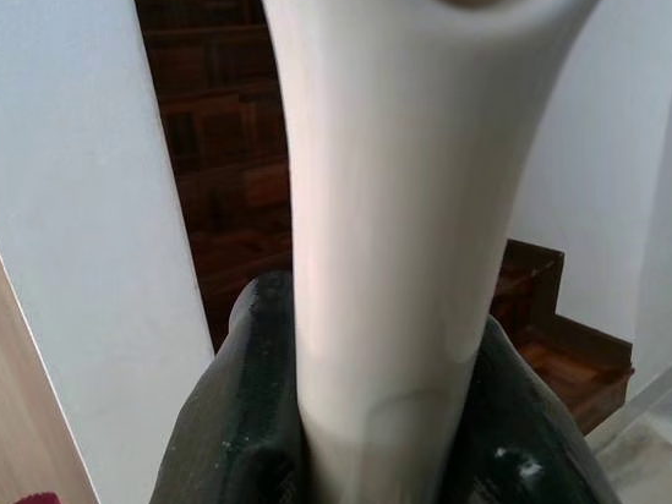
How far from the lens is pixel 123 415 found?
1.541ft

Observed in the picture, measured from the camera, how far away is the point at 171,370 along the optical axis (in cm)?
48.5

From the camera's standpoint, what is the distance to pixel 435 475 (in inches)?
2.47

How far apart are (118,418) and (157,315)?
0.360ft

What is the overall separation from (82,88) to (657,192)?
100.9 centimetres

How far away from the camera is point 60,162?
0.39 metres

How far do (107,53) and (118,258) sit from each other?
0.548 feet

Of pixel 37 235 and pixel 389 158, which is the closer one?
pixel 389 158

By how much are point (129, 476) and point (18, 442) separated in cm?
53.4

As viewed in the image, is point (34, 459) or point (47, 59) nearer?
point (47, 59)

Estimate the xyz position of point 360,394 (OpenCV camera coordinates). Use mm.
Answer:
(3, 16, 55)

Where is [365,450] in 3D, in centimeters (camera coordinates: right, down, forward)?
(0.3, 2.3, 5.8)

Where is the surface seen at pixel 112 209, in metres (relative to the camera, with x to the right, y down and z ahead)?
(-0.189, -0.036, 0.416)

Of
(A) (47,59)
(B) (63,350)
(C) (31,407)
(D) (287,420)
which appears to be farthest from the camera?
(C) (31,407)

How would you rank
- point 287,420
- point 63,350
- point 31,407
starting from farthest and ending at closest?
point 31,407 > point 63,350 > point 287,420

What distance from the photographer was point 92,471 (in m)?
0.47

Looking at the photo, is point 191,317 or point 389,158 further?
point 191,317

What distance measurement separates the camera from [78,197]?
401 millimetres

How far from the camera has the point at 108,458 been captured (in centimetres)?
47.2

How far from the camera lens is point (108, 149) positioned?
0.40 metres

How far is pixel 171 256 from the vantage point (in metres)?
0.45

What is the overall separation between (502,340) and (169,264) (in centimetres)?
42.5
